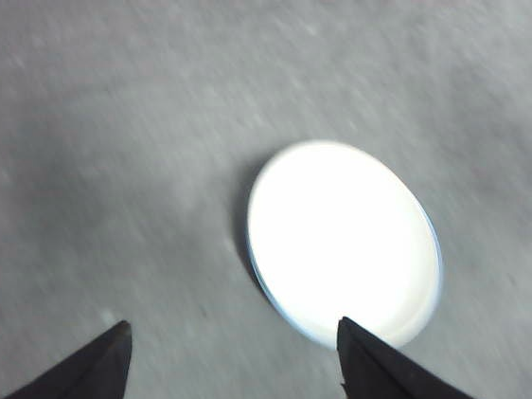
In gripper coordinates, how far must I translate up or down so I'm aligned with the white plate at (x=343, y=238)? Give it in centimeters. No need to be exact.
down 9 cm
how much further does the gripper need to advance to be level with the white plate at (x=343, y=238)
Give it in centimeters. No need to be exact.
30 cm
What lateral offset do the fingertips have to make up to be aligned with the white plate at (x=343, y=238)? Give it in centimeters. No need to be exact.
right 11 cm
